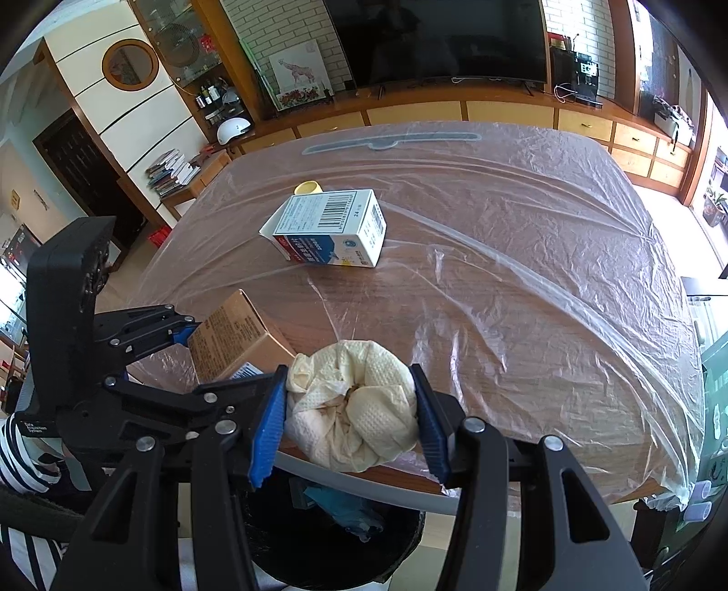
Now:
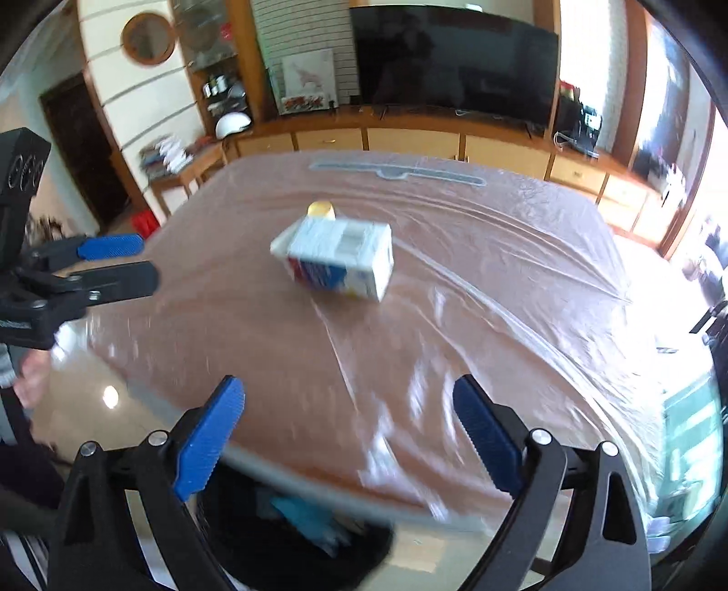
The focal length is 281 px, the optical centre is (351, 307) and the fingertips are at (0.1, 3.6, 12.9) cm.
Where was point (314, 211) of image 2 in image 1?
[300, 190]
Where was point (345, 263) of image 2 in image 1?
[329, 232]
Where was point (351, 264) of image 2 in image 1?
[336, 232]
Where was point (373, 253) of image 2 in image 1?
[357, 218]
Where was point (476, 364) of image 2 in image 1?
[485, 322]
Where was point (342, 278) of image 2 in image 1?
[332, 250]
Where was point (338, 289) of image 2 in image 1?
[332, 262]
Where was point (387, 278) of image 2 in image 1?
[380, 243]
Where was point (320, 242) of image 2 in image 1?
[305, 217]
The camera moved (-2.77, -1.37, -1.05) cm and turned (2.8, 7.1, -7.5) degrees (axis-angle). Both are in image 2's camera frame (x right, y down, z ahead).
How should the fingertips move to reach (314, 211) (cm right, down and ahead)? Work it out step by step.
Match in image 1: (300, 190)
Lens distortion: small
Corrected for the turn = (300, 190) rotated by (-2.8, -7.1, 7.5) degrees = (280, 195)
Parallax in x = 280 - 314 = -34 px
Pixels from centre = 280 - 351 = -71 px
Depth = (focal length * move right - pixels from centre * move ahead) / parallax = (281 * (-2.77) - (-71) * (-1.05)) / (-34) = (-778.37 - 74.55) / (-34) = -852.92 / (-34) = 25.1 cm
Right of the camera: about -3.5 cm
Down from the camera: about -9.0 cm
From the fingertips = (right, down, depth) - fingertips = (-3.5, -9.0, 25.1) - (0.1, 3.6, 12.9) = (-3.6, -12.6, 12.2) cm
Between the fingers? no
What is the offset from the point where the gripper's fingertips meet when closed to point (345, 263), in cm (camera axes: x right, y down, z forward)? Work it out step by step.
Match in image 1: (329, 232)
Lens distortion: small
Corrected for the turn = (329, 232) rotated by (-2.8, -7.1, 7.5) degrees = (303, 241)
Parallax in x = 303 - 345 = -42 px
Pixels from centre = 303 - 351 = -48 px
Depth = (focal length * move right - pixels from centre * move ahead) / parallax = (281 * (-2.77) - (-48) * (-1.05)) / (-42) = (-778.37 - 50.4) / (-42) = -828.77 / (-42) = 19.7 cm
Right of the camera = (x - centre x) * depth / focal length = (345 - 351) * 19.7 / 281 = -0.4 cm
Down from the camera = (y - centre y) * depth / focal length = (263 - 307) * 19.7 / 281 = -3.1 cm
From the fingertips = (right, down, depth) - fingertips = (-0.4, -3.1, 19.7) - (0.1, 3.6, 12.9) = (-0.5, -6.7, 6.8) cm
Between the fingers? no
